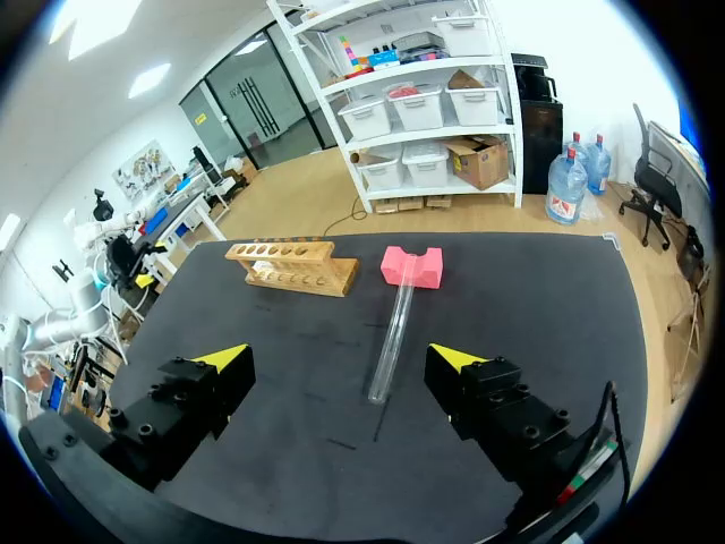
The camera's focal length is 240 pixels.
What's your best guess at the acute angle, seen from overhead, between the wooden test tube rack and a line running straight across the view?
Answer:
Roughly 16 deg
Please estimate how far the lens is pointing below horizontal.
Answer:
Roughly 45 deg
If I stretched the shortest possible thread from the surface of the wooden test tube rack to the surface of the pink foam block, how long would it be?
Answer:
Roughly 0.05 m
